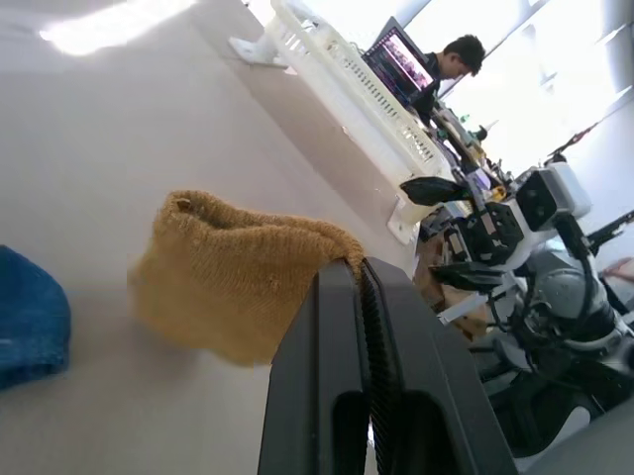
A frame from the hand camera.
[INFO] estimated depth of the surface at column 558, row 381: 38.0 cm
[INFO] depth reading for the surface at column 436, row 172: 54.4 cm
[INFO] camera range gap the surface at column 95, row 342 over the surface at column 2, row 371: 3.9 cm
[INFO] the surface at column 500, row 268 to the surface at column 2, row 371 dist: 36.6 cm
[INFO] distance camera to the surface at column 216, row 238: 11.7 cm
[INFO] distance from camera to the surface at column 500, row 268: 36.5 cm
[INFO] measured depth of the surface at column 479, row 237: 36.8 cm
[INFO] Euclidean the surface at column 95, row 342–the surface at column 479, row 237: 32.2 cm
